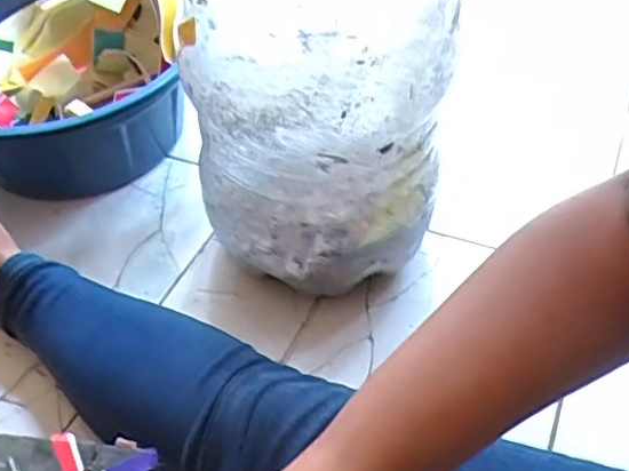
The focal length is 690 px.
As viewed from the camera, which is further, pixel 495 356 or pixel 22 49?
pixel 22 49

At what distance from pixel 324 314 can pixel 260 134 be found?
232 millimetres

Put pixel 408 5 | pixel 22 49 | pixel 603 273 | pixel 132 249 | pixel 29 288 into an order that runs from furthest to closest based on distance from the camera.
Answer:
pixel 22 49, pixel 132 249, pixel 29 288, pixel 408 5, pixel 603 273

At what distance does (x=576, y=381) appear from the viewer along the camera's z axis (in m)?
0.321

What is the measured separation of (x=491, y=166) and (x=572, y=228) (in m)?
0.643

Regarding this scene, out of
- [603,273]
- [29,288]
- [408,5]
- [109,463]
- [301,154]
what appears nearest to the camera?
[603,273]

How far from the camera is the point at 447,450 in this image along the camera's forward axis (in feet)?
0.991

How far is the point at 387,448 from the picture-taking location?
0.289 meters

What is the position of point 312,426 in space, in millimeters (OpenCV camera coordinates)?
(-1, 128, 459)

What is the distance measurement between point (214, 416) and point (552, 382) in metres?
0.267

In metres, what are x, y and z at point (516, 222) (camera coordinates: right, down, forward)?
(0.312, -0.020, 1.066)

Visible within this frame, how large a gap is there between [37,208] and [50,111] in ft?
0.443

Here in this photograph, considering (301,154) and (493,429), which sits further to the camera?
(301,154)

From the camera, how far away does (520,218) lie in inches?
41.69

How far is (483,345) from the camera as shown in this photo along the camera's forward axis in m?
0.298

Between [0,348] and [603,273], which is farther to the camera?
[0,348]

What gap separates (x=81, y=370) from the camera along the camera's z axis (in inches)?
22.64

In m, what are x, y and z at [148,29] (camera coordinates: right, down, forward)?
(-0.221, -0.274, 0.907)

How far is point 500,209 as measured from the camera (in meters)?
1.040

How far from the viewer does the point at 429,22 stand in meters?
0.512

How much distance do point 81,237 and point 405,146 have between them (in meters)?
0.413

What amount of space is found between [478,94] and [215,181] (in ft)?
1.094

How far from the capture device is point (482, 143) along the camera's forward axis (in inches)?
35.16
